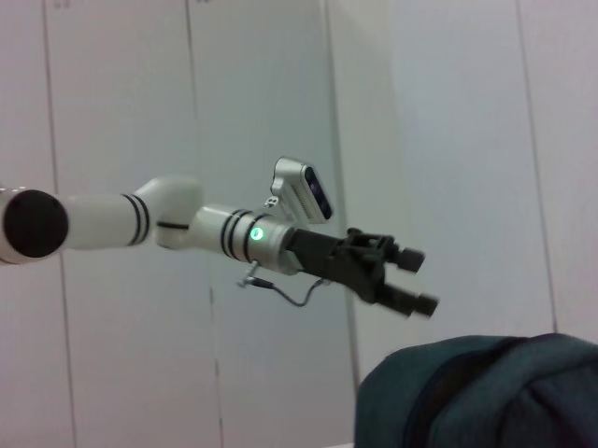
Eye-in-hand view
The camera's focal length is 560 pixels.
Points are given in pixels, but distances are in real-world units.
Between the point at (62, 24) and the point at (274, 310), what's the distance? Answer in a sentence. The vector from the point at (62, 24) to the point at (274, 310) has a length of 0.96 m.
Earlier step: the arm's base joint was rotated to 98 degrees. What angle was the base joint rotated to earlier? The base joint was rotated to 98 degrees.
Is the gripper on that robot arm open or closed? Open
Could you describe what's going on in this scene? A white robot arm with a black gripper and a small camera mounted on it reaches in from the left, in front of a pale panelled wall. At the lower right is the top of a dark blue-green fabric item that looks like a bag. The gripper isn't holding anything.
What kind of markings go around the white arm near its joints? Dark bands or rings
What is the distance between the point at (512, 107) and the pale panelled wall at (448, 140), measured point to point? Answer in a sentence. The point at (512, 107) and the pale panelled wall at (448, 140) are 0.17 m apart.
